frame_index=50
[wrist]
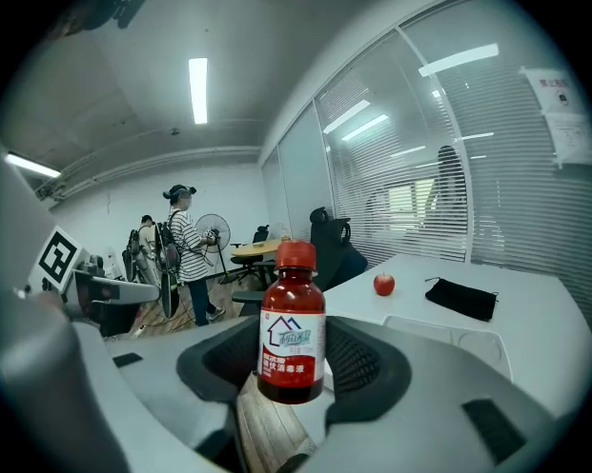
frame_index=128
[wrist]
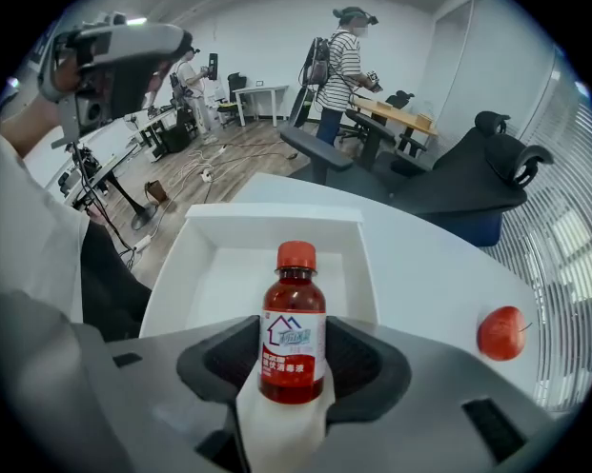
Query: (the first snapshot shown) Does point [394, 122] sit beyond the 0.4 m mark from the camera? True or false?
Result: true
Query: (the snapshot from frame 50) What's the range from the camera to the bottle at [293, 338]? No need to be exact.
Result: Somewhere near 0.07 m.
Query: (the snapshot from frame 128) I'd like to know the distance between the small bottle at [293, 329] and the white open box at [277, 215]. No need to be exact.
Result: About 0.09 m apart.
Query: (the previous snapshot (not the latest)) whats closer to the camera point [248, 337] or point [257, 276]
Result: Pretty sure it's point [248, 337].
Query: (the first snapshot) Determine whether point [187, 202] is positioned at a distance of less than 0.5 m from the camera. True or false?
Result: false
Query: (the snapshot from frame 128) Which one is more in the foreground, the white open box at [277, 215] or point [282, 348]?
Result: point [282, 348]
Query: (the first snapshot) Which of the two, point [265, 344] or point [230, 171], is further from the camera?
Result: Point [230, 171] is the more distant one.
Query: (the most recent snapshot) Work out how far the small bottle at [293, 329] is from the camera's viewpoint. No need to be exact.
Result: Around 0.07 m.
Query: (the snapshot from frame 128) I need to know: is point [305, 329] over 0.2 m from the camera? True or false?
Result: false
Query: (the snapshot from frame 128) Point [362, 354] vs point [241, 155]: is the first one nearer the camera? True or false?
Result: true
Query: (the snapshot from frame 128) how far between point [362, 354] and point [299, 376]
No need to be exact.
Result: About 0.04 m, straight-line.
